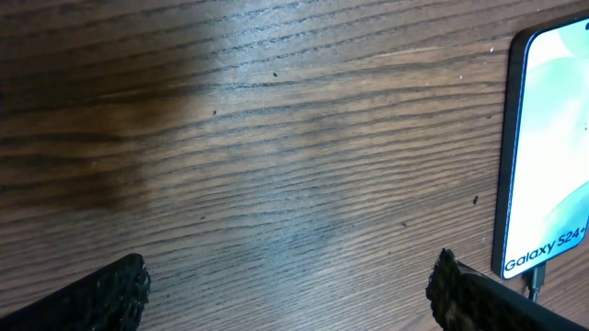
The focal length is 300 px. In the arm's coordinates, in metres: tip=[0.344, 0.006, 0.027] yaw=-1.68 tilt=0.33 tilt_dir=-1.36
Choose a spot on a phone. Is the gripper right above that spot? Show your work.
Phone: pixel (543, 193)
Spot straight below the gripper: (266, 215)
Gap right in the image ≈ 0.166 m
Gap up in the image ≈ -0.011 m (measured parallel to the ground, though from here the point appears above the landing spot)
Image right, in the arm's axes = (cos(yaw), sin(yaw)) = (cos(-1.68), sin(-1.68)) = (-0.109, -0.994)
Image up, in the arm's axes = (-sin(yaw), cos(yaw)) = (0.994, -0.109)
Move = gap right × image right + gap up × image up = 0.166 × (-0.109, -0.994) + (-0.011) × (0.994, -0.109) = (-0.029, -0.164) m
Goal = tip + move = (0.344, 0.006) + (-0.029, -0.164) = (0.315, -0.158) m
Distance to move = √((-0.029)² + (-0.164)²) = 0.167 m
Lined up (within 0.02 m)? 0.167 ≥ 0.02, so no
